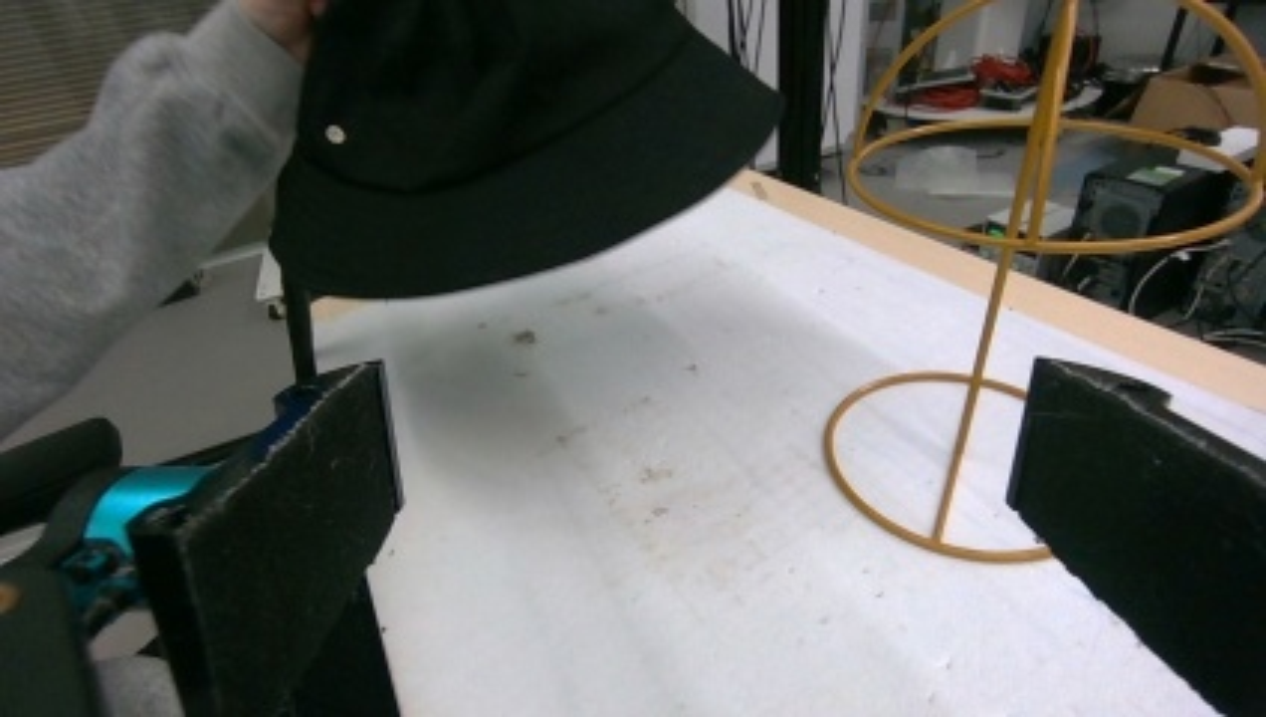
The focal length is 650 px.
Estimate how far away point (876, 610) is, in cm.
31.3
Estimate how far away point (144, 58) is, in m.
0.386
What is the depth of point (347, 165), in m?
0.330
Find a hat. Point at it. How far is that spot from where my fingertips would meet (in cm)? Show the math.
Where the fingertips would meet: at (683, 395), depth ≈ 11.2 cm
Hat: at (521, 126), depth ≈ 31.3 cm
Ahead = object depth - fingertip depth = 31.3 - 11.2 = 20.1 cm
Right of the fingertips ≈ -6.2 cm
Down from the fingertips ≈ -11.8 cm
Straight-line distance = sqrt(ahead^2 + right^2 + down^2) = sqrt(20.1^2 + (-6.2)^2 + (-11.8)^2) = 24.1 cm
